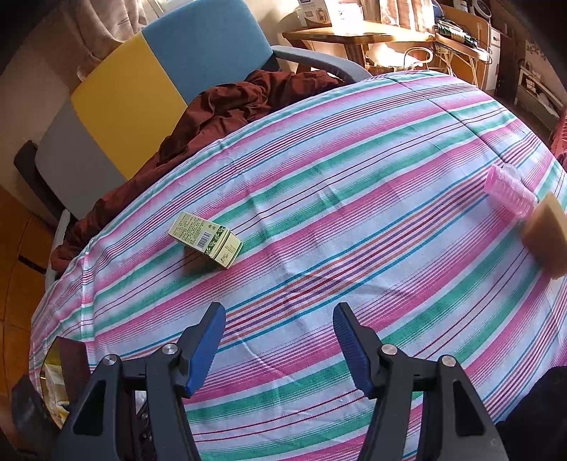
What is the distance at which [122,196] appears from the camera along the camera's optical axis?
318 millimetres

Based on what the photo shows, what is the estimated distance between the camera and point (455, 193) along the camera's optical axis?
6.25 inches

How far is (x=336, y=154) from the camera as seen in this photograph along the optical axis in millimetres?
223

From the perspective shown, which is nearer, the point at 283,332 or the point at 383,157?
the point at 283,332

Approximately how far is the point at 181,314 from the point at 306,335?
12.3 centimetres

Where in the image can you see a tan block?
(546, 237)

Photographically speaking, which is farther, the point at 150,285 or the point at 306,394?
the point at 150,285

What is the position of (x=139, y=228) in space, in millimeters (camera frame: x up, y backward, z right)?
(28, -272, -205)

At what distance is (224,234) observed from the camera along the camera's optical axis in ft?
0.59

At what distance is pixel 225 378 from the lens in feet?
0.51

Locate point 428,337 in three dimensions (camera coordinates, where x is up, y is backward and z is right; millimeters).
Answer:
(-66, -121, 109)

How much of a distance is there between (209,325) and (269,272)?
9.8 cm

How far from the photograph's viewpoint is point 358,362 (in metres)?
0.07

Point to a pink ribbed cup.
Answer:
[510, 193]

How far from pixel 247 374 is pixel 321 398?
0.202 feet

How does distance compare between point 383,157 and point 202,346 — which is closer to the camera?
point 202,346

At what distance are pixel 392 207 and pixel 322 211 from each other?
67mm

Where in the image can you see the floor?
(21, 269)

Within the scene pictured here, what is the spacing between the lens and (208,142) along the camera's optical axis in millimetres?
346

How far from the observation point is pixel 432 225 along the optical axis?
0.514 feet
